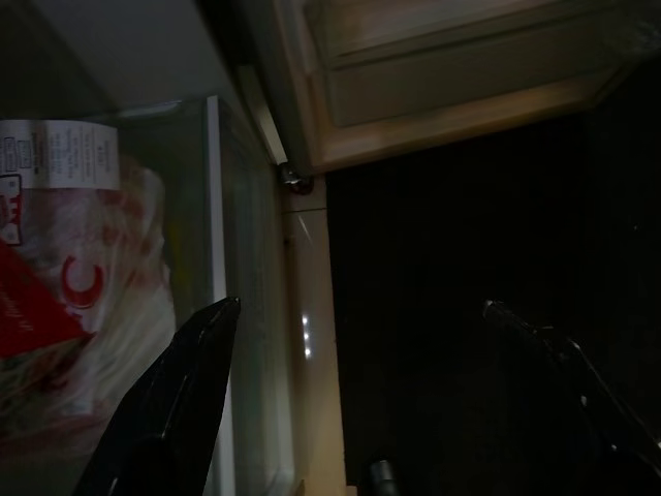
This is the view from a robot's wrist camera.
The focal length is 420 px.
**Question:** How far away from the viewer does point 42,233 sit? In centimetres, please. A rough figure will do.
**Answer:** 34 centimetres.

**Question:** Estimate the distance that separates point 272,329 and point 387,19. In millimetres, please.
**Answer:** 433 millimetres.

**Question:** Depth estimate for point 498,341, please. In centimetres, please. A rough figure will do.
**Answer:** 11 centimetres.

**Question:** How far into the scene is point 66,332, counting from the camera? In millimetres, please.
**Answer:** 315 millimetres.

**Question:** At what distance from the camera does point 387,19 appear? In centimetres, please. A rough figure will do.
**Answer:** 41 centimetres.

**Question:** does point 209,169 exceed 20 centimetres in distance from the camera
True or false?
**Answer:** True.

